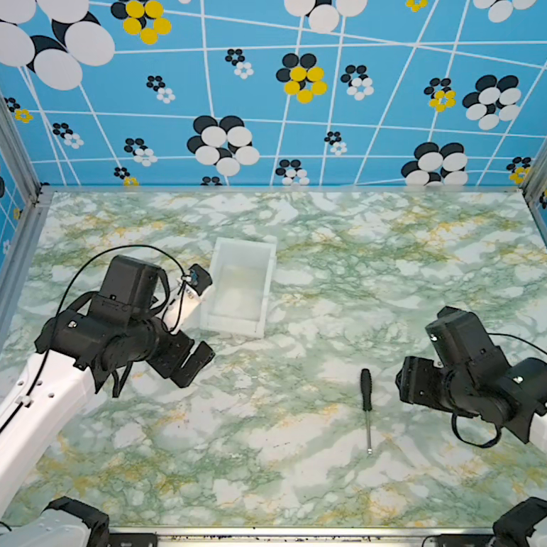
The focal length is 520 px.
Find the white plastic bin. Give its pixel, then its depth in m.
(242, 269), 1.078 m
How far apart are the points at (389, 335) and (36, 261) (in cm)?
73.6
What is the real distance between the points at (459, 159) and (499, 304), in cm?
35.7
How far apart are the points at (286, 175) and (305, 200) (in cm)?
8.4
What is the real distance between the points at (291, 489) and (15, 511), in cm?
42.5
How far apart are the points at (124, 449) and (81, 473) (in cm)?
7.4
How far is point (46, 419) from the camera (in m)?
0.482
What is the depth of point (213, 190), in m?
1.244
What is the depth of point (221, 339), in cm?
97.9
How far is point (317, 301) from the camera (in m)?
1.032
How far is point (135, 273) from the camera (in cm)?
60.1
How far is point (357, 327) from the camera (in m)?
1.004
